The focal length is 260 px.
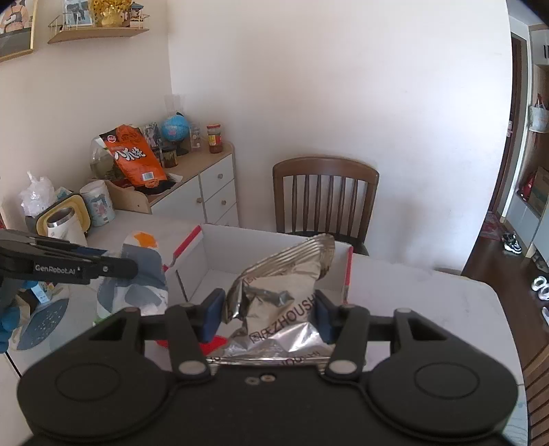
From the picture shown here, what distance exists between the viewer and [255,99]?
101.9cm

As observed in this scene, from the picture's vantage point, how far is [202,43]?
920 mm

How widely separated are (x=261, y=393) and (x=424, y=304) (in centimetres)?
48.0

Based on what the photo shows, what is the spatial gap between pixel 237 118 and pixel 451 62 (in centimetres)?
98.8

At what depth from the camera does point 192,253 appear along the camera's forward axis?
447mm

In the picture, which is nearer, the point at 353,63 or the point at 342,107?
the point at 353,63

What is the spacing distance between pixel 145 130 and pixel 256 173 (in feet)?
1.912

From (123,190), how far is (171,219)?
0.215m

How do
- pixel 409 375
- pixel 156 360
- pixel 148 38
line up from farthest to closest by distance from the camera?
pixel 148 38 → pixel 156 360 → pixel 409 375

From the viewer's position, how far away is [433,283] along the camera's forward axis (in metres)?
0.451

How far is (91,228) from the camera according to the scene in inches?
26.77

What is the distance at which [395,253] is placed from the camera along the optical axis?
1.197 meters

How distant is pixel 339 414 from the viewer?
0.136ft

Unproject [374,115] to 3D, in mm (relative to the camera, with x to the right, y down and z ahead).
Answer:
(429, -486, 890)

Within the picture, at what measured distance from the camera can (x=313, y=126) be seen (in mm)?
1009

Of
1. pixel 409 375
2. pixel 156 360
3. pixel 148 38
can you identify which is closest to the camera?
pixel 409 375

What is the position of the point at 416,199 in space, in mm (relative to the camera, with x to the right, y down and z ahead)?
(669, -160, 1018)

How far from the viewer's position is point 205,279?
0.496 meters

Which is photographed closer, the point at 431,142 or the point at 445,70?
the point at 445,70

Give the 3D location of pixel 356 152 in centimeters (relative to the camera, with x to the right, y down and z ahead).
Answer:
(37.4, -35.2, 101.1)

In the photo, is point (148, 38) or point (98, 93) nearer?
point (98, 93)

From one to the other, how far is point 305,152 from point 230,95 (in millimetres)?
437

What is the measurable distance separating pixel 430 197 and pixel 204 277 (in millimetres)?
1019
